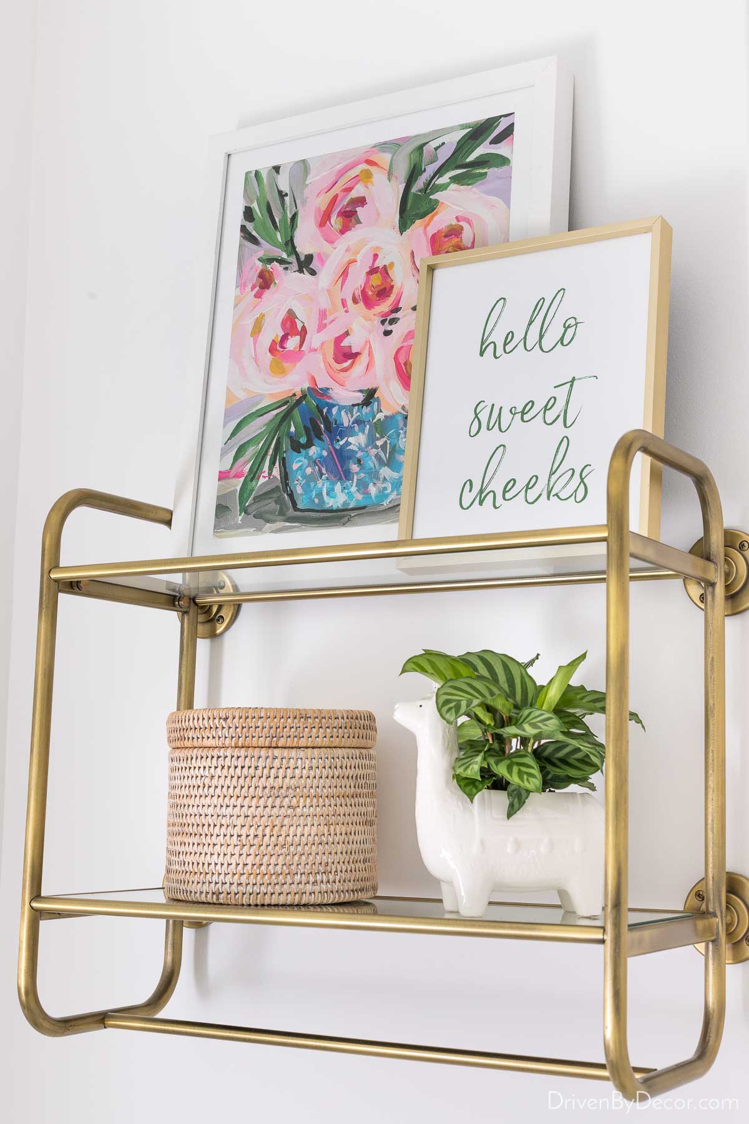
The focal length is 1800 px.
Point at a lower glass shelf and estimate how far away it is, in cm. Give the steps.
Pixel: (396, 915)
Endpoints: (32, 904), (711, 932)
Size in pixels = √((711 − 32)² + (932 − 904)²) = 680 px
Actual size ≈ 54.4 cm
Distance = focal length × actual size ÷ size in pixels = 1800 × 54.4 ÷ 680 = 144.0 cm
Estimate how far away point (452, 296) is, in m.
1.611
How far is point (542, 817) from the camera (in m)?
1.428
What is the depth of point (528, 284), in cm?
157.7
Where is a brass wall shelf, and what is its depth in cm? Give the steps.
Pixel: (411, 914)
Endpoints: (35, 745), (720, 779)
Size in pixels = √((720 − 35)² + (779 − 745)²) = 686 px
Actual size ≈ 55.9 cm
Distance = focal length × actual size ÷ size in pixels = 1800 × 55.9 ÷ 686 = 146.7 cm
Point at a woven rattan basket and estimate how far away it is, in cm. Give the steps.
Pixel: (272, 806)
Endpoints: (168, 810), (375, 803)
Size in pixels = √((375 − 168)² + (810 − 803)²) = 207 px
Actual size ≈ 17.5 cm
Distance = focal length × actual size ÷ size in pixels = 1800 × 17.5 ÷ 207 = 152.2 cm
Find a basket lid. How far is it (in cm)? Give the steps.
Pixel: (269, 729)
Endpoints: (166, 729), (375, 726)
Size in pixels = √((375 − 166)² + (729 − 726)²) = 209 px
Actual size ≈ 17.8 cm
Distance = focal length × actual size ÷ size in pixels = 1800 × 17.8 ÷ 209 = 153.3 cm
